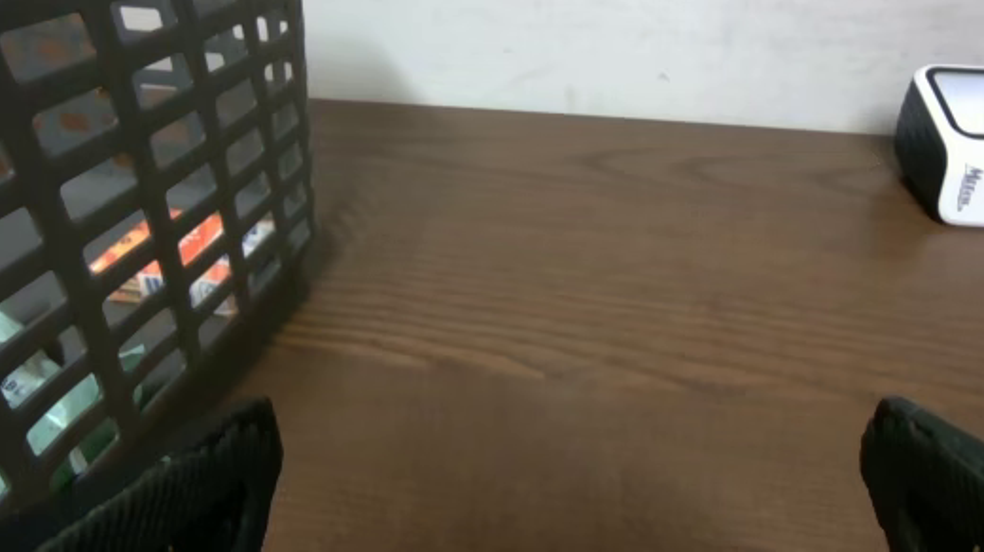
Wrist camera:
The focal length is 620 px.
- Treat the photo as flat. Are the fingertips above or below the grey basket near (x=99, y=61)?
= below
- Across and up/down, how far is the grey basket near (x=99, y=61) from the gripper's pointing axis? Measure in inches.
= 5.9 left, then 1.2 up
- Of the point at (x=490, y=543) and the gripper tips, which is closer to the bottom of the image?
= the point at (x=490, y=543)
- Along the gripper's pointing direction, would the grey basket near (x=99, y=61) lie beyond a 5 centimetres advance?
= yes
